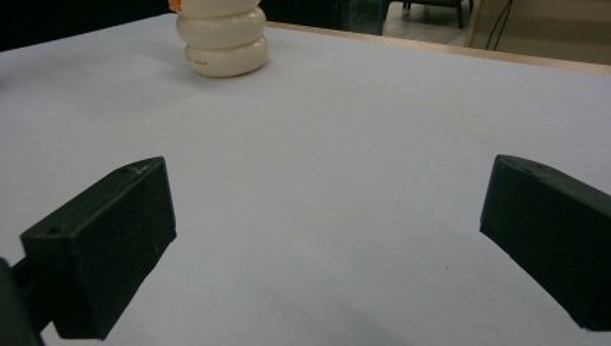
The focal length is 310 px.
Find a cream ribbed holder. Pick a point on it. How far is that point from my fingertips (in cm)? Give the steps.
Where the fingertips would meet: pixel (329, 191), depth ≈ 11.2 cm
Cream ribbed holder: pixel (219, 25), depth ≈ 33.1 cm
Forward = object depth - fingertip depth = 33.1 - 11.2 = 21.9 cm
Right of the fingertips ≈ -9.9 cm
Down from the fingertips ≈ -16.3 cm
Total distance = √(forward² + right² + down²) = √(21.9² + (-9.9)² + (-16.3)²) = 29.0 cm
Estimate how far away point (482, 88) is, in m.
0.312
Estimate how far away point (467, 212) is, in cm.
18.3
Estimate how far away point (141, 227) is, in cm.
7.3
